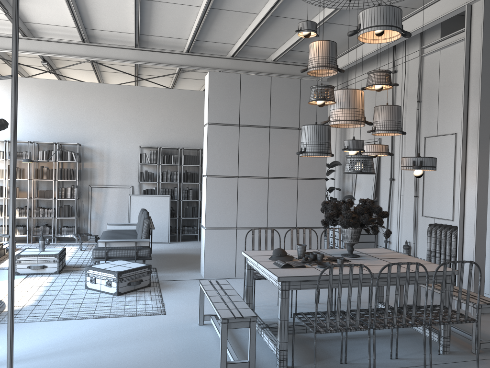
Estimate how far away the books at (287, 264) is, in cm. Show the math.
Edges: (273, 264), (304, 264)
Actual span: about 28.5 cm
Apparent span = 304 - 273 = 31 px
Focal length: about 420 px
Distance from the camera = focal length * actual span / apparent span = 420 * 28.5 / 31 = 386.1 cm
